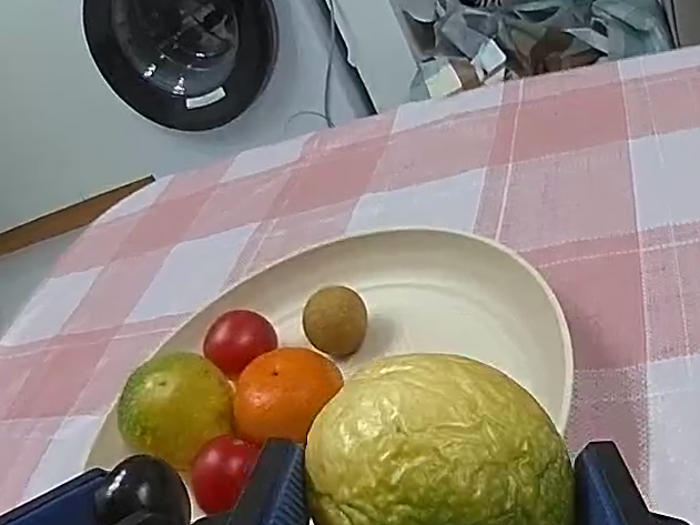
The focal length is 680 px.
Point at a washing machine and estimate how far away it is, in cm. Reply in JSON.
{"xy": [208, 29], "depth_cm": 147.5}
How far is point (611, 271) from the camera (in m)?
0.262
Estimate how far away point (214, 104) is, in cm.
136.9
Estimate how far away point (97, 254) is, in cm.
48.2
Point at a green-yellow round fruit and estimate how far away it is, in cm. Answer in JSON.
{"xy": [176, 400], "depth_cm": 22.3}
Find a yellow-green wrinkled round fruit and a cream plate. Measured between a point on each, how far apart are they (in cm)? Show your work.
Yellow-green wrinkled round fruit: at (442, 475), depth ≈ 10.3 cm
Cream plate: at (436, 290), depth ≈ 27.7 cm
Difference in the image plane ≈ 3.0 cm
Depth difference = 27.7 − 10.3 = 17.4 cm
Total distance = √(difference in the image plane² + depth difference²) = √(3.0² + 17.4²) = 17.7 cm
